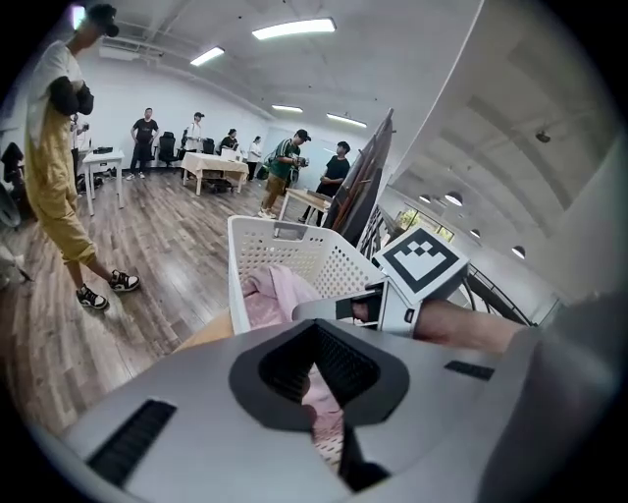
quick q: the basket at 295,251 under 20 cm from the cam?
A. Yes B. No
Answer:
B.
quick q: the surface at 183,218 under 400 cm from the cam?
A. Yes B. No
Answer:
A.
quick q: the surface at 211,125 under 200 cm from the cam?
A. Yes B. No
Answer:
B.
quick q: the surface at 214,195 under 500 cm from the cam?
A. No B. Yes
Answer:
B.
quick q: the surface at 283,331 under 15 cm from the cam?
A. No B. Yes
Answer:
B.
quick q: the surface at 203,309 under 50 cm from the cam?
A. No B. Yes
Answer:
A.
